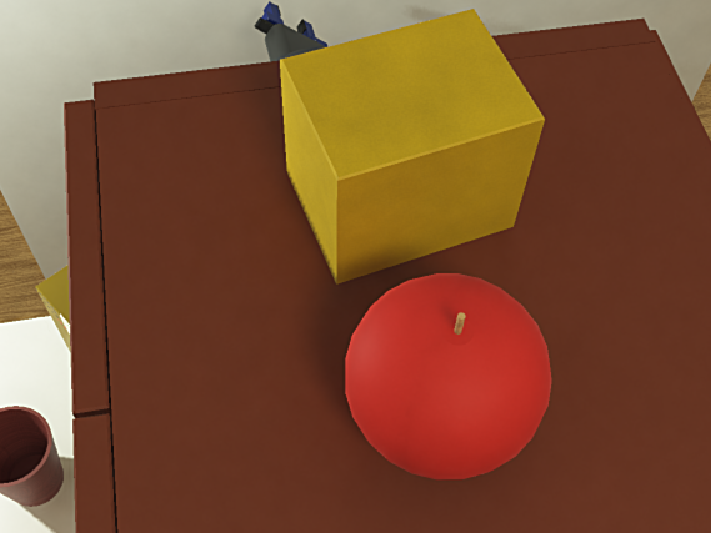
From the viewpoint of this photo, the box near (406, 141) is 33.8 centimetres away.
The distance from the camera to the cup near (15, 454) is 81.3 centimetres.
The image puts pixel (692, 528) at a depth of 33.9 centimetres.
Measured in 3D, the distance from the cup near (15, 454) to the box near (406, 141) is 60.7 centimetres.
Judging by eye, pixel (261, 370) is 36.9 centimetres from the camera.
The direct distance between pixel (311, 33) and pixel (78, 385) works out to 66.5 centimetres.
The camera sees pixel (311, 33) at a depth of 96.0 centimetres.
